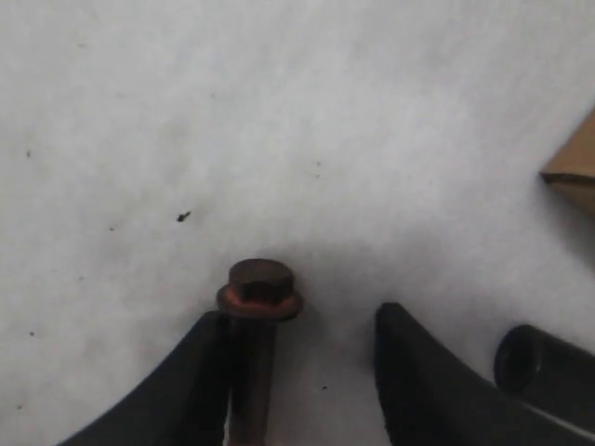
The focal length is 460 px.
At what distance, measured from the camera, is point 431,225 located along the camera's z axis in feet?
0.376

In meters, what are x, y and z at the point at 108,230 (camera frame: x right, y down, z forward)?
(-0.048, 0.007, 0.116)

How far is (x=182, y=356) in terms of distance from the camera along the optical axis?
9.3 cm

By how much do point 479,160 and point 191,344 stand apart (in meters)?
0.079

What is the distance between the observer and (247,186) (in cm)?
11.4

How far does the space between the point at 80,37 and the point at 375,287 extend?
94mm

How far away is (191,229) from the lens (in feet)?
0.379

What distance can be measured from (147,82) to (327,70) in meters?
0.043

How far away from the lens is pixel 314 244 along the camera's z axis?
116 millimetres

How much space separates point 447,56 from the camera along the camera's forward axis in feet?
0.354

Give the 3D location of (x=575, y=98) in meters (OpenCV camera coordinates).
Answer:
(0.065, -0.025, 0.109)

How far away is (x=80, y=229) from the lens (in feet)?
0.379

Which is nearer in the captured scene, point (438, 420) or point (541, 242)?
point (438, 420)

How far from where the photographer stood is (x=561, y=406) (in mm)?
110

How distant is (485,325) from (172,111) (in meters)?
0.096

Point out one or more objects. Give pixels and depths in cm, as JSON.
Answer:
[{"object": "white cloth", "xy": [279, 111], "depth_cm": 11.0}, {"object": "bolt", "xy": [261, 287], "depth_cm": 10.2}]

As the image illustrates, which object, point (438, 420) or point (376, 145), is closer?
point (438, 420)
